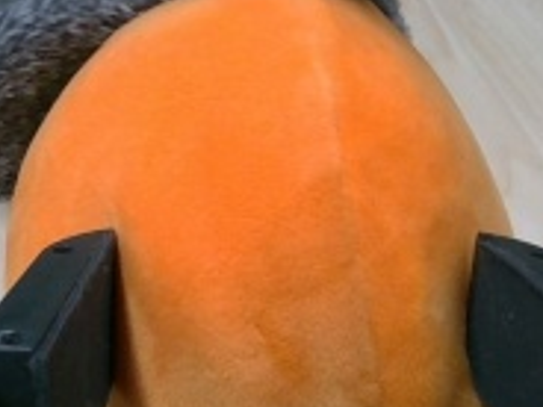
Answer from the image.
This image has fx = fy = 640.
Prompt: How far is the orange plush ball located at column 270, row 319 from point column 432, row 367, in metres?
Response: About 0.024 m.

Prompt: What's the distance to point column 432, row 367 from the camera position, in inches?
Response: Roughly 3.5 in from the viewpoint.

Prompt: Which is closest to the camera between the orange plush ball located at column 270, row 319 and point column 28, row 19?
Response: Should be the orange plush ball located at column 270, row 319.

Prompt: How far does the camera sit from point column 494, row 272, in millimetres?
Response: The depth is 91 mm.

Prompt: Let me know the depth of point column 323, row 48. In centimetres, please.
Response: The depth is 9.5 cm.

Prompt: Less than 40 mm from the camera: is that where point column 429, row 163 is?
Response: nope

